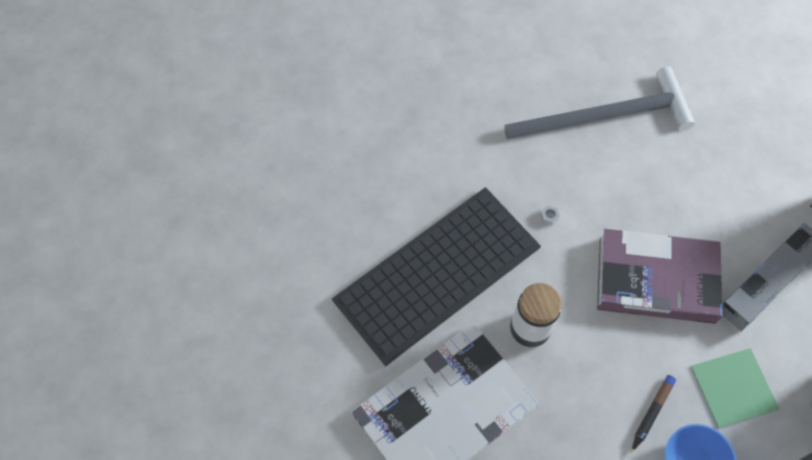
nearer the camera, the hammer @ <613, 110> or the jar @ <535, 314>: the jar
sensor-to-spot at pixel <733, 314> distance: 1.30 metres
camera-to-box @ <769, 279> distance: 1.31 metres
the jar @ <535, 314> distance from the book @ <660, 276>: 0.23 metres
